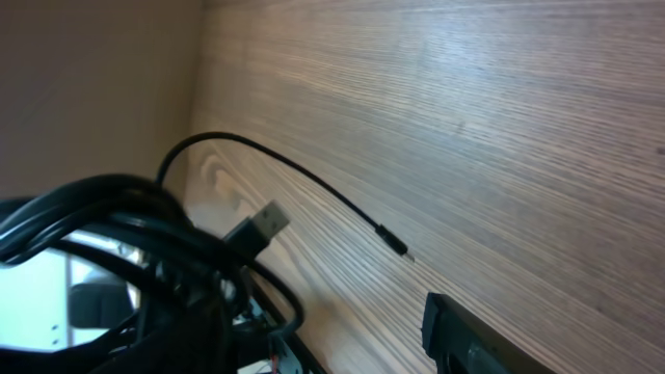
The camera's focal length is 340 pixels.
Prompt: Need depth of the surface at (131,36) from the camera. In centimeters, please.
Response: about 73.2 cm

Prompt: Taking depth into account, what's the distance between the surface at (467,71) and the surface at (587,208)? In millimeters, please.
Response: about 144 mm

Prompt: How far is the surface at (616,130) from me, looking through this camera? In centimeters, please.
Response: about 21.6 cm

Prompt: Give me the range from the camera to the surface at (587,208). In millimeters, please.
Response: about 229 mm

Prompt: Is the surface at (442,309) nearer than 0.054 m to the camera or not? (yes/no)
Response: no

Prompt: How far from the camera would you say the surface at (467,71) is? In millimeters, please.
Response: about 292 mm

